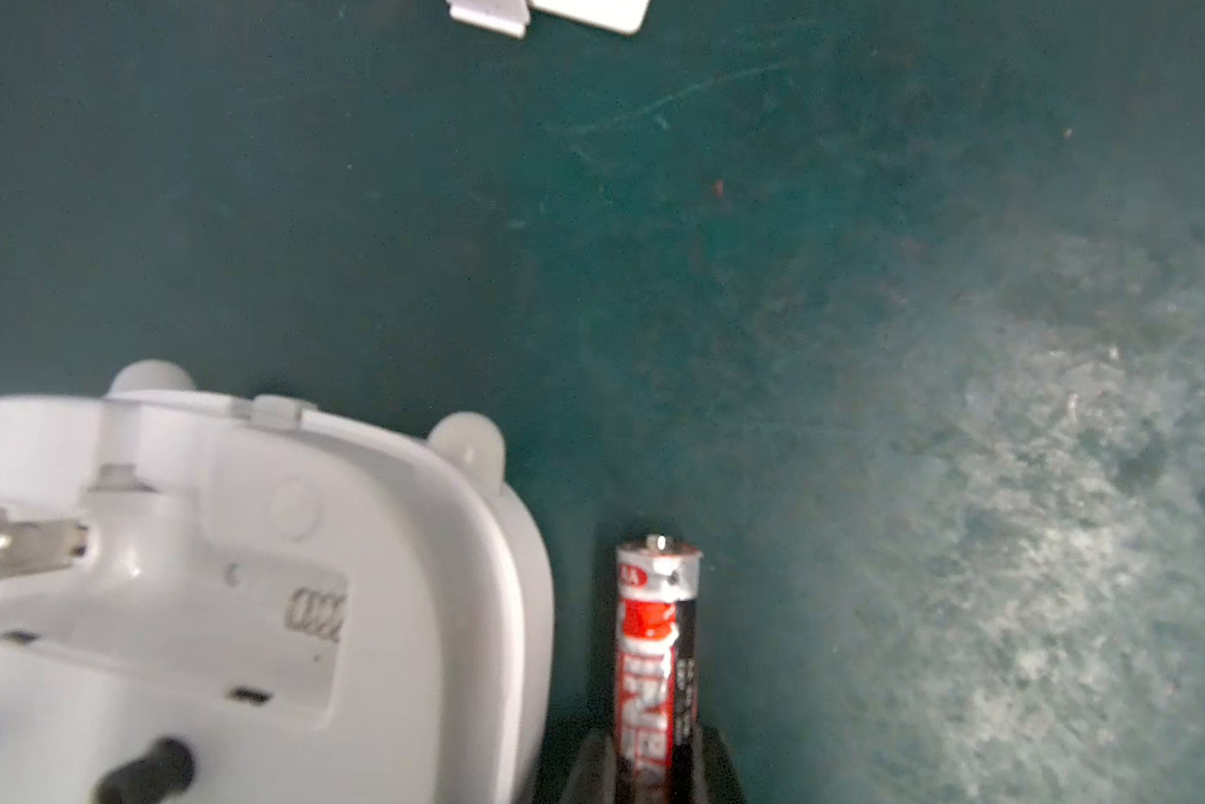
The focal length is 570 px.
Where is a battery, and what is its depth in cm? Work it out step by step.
Location: (656, 687)
Endpoints: (615, 713), (696, 714)
Size in the image = sqrt((696 - 615)**2 + (714 - 713)**2) = 81 px
True size ~ 1.2 cm
Depth = focal length * true size / size in the image = 570 * 1.2 / 81 = 8.4 cm
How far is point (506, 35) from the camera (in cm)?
10.6
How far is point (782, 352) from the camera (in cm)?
9.4
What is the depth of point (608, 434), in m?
0.096
